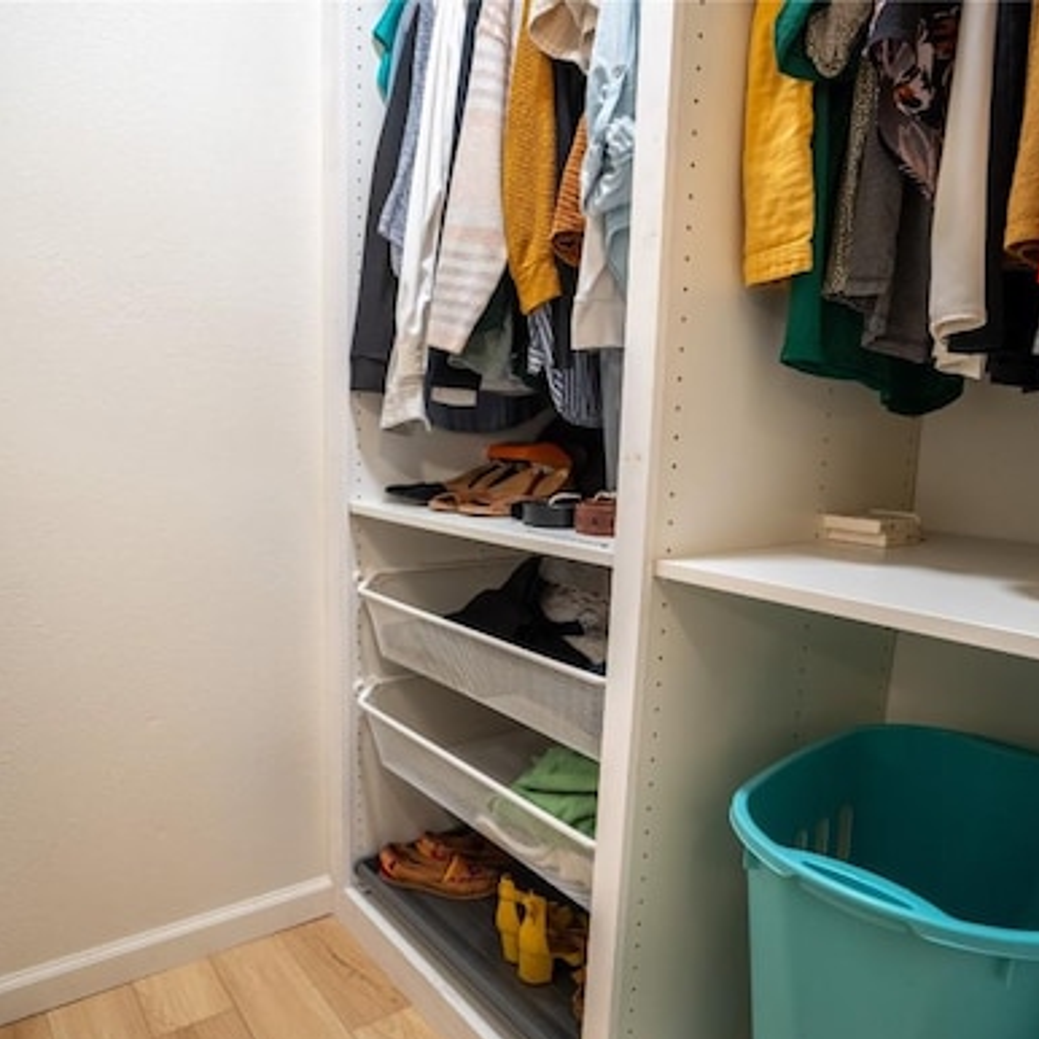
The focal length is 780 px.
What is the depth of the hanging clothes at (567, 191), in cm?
93.2
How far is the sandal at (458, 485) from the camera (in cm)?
135.4
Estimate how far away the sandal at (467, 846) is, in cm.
154.2
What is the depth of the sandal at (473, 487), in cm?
129.4
